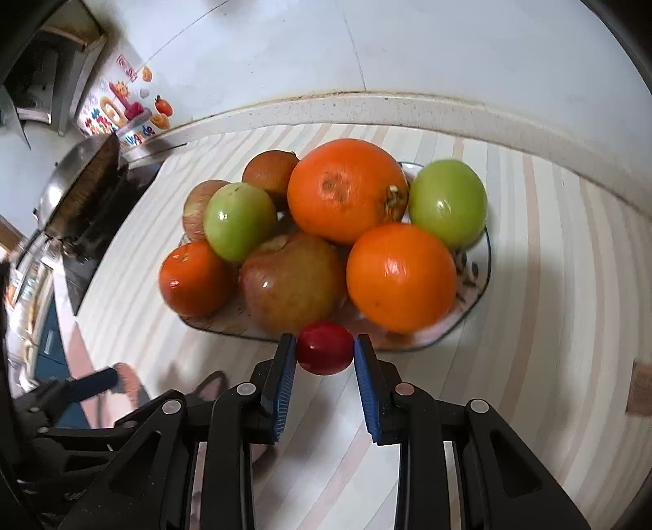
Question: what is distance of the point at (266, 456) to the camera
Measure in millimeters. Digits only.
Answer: 148

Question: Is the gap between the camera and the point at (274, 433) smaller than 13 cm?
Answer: yes

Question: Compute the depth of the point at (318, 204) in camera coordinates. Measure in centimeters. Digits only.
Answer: 14.3

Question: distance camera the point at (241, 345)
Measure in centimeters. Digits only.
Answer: 19.5

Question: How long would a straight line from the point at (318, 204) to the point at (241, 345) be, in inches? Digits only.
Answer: 5.1

